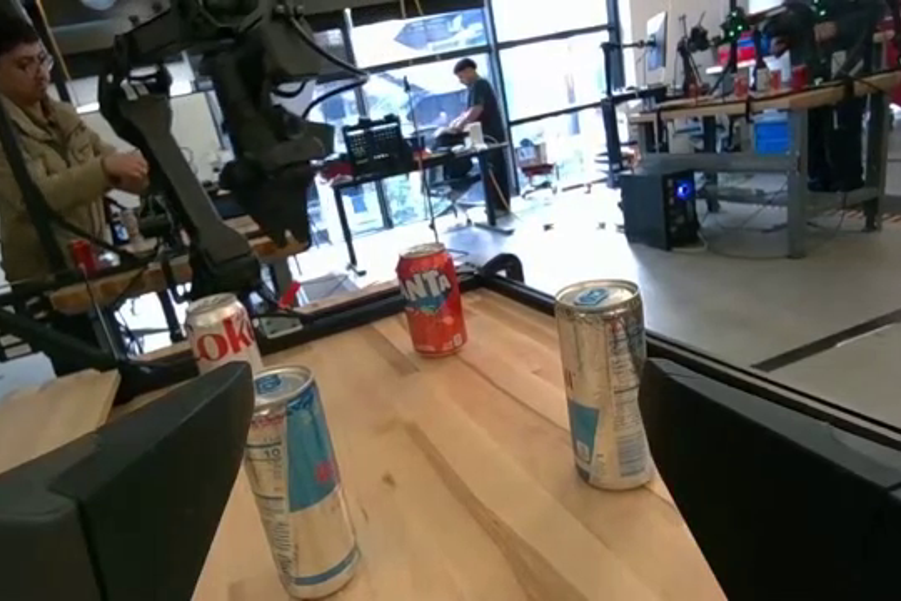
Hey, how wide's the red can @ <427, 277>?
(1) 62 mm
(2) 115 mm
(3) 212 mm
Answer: (1)
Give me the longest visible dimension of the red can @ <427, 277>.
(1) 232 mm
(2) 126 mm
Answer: (2)
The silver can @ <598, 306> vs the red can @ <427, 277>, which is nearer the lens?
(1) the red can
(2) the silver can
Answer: (2)
